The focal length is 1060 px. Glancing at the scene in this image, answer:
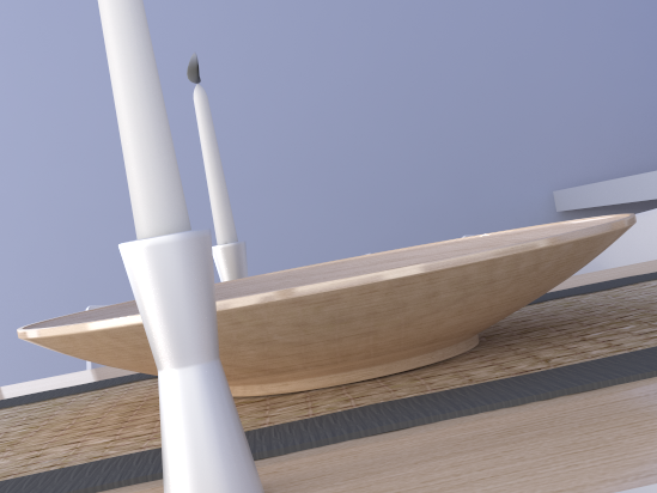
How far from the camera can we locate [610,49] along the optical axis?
123 inches

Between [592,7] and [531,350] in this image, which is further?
[592,7]

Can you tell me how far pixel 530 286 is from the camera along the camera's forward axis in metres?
0.72

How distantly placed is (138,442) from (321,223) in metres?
2.40

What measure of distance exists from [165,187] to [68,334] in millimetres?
256

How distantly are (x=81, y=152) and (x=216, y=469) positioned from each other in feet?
8.82

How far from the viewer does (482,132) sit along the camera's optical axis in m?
3.11

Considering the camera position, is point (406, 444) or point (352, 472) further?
point (406, 444)

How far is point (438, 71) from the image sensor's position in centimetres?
310

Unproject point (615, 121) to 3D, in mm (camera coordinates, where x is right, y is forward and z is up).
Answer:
(858, 3134, 374)

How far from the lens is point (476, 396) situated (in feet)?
2.00

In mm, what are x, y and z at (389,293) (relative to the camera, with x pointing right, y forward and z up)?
(37, 639, -29)

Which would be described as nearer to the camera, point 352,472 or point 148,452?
point 352,472

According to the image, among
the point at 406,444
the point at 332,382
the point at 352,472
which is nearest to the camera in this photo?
the point at 352,472

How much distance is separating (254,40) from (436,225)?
753 millimetres

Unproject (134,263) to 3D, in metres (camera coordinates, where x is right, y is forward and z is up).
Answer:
(-0.08, 0.47, -0.01)

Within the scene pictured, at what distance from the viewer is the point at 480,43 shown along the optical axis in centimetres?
311

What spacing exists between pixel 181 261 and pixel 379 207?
8.67 feet

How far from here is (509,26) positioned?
10.2ft

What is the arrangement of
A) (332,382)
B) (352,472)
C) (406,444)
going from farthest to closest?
(332,382) > (406,444) > (352,472)

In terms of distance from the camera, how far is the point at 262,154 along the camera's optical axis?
3075mm

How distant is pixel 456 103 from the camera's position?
3107 millimetres

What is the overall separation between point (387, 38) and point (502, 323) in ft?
7.32
